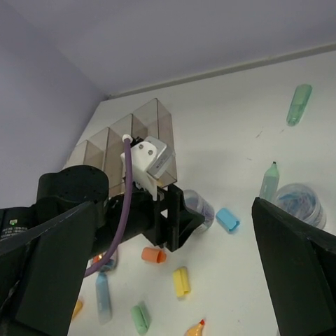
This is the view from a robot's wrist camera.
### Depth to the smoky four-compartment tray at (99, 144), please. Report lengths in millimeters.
782 mm.

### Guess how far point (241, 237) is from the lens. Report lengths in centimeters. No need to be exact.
42 cm or so.

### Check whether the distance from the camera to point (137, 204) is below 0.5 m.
Yes

